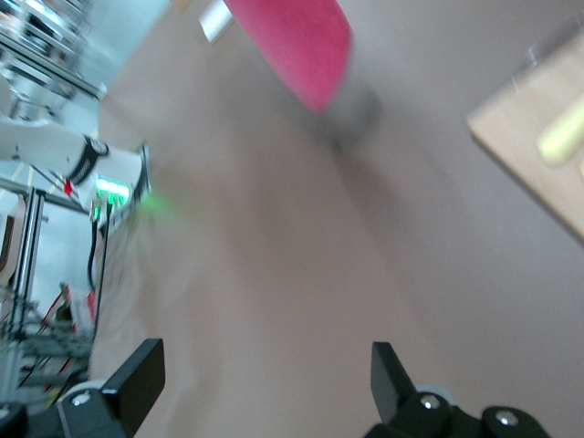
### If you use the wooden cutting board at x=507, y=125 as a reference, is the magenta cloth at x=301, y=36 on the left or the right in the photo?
left

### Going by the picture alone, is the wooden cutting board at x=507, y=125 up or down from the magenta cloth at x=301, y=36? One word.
down

